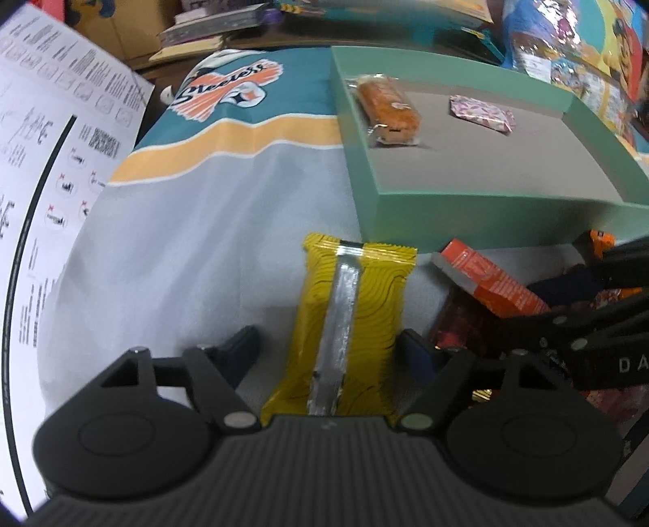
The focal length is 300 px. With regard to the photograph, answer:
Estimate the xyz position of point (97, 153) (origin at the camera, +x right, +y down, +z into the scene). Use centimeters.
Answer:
(-31.2, -14.6, 30.3)

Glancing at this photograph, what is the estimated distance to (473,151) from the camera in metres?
0.26

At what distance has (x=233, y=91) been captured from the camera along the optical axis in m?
0.30

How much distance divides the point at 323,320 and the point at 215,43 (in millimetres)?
508

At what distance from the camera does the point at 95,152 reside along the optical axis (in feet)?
0.98

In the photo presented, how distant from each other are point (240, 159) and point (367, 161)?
5.00 inches

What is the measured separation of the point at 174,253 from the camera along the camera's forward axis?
18.8cm

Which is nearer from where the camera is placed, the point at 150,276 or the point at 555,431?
the point at 555,431

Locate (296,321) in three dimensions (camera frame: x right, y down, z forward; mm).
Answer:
(-16, 32, 154)

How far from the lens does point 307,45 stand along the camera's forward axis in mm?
411

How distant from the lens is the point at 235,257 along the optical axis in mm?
185

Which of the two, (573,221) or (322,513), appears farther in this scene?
(573,221)

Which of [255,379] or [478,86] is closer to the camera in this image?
[255,379]

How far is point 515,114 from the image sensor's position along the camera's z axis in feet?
1.04

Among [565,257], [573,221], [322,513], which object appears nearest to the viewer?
[322,513]

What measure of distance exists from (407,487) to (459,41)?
0.64 m

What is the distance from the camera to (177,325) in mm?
161

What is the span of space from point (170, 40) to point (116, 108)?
17.6cm

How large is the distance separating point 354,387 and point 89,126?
461mm

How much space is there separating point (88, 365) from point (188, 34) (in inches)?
21.67

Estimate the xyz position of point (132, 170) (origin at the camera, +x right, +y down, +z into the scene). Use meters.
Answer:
(-0.190, -0.087, 0.242)

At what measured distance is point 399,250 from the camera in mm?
173

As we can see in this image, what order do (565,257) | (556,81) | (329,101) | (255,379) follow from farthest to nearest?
(556,81), (329,101), (565,257), (255,379)
